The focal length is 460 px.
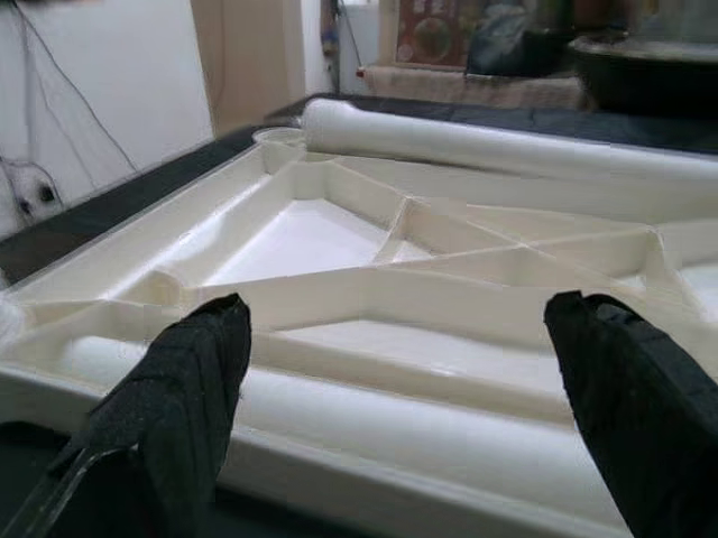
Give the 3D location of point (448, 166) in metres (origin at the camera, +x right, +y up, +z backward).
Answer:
(0.076, 0.078, -0.371)

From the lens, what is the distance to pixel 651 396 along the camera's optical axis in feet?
0.223

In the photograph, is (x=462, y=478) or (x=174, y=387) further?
(x=462, y=478)

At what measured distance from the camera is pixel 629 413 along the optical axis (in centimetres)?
7.4

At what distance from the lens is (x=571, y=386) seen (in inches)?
3.63

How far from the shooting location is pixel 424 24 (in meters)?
1.010

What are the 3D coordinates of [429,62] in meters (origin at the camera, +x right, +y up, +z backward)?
(0.168, 0.458, -1.034)

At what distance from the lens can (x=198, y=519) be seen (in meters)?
0.072

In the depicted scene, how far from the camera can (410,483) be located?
0.412 ft

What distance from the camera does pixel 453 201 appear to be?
14.10 inches

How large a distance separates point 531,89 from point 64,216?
0.931 metres

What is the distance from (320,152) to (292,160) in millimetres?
26

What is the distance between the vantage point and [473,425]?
135 millimetres

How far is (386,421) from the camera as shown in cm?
13.8

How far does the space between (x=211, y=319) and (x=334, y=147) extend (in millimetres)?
334

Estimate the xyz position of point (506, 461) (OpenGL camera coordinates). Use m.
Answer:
(0.042, -0.055, -0.124)

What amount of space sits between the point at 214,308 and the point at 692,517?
3.41 inches

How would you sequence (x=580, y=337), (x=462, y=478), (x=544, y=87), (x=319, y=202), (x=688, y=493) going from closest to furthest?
1. (x=688, y=493)
2. (x=580, y=337)
3. (x=462, y=478)
4. (x=319, y=202)
5. (x=544, y=87)

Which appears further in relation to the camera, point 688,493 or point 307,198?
point 307,198

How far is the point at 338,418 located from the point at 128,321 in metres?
0.120

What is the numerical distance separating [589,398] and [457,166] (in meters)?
0.305

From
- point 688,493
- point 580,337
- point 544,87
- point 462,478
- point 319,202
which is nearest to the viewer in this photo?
point 688,493

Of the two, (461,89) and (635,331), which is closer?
(635,331)
